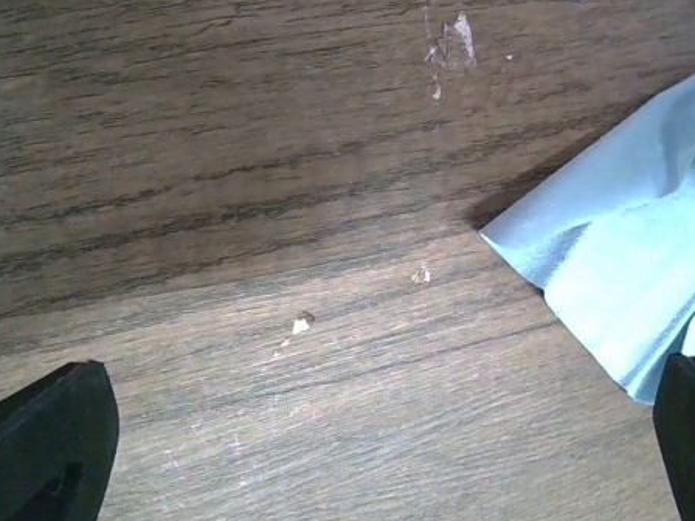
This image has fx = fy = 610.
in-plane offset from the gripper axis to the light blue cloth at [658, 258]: 8.3cm right, then 2.9cm down
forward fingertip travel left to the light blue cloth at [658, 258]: 8.5cm
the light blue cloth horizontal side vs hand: Right
